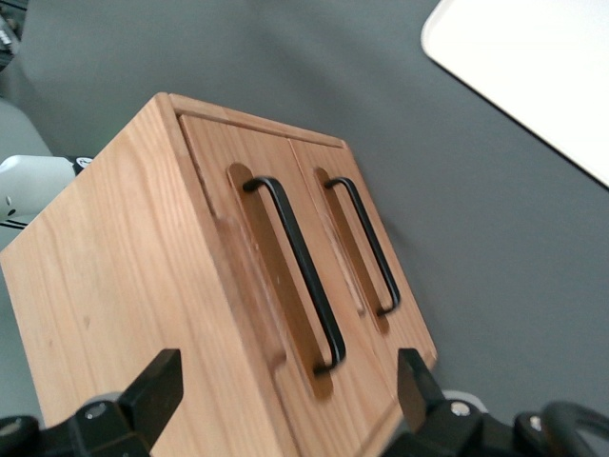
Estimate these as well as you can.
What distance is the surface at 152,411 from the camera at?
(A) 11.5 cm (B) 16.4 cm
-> A
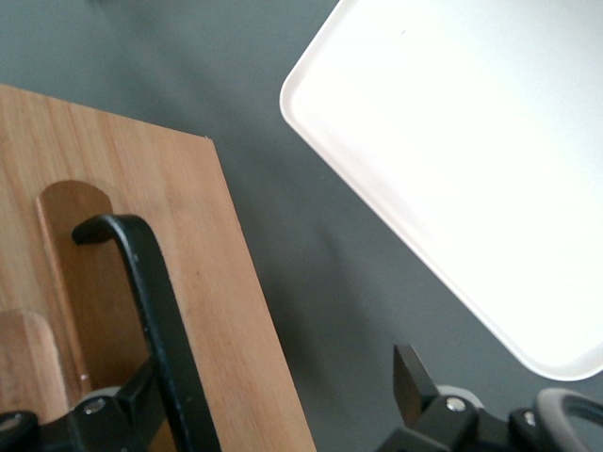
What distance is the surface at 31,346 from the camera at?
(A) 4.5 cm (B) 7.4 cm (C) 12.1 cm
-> C
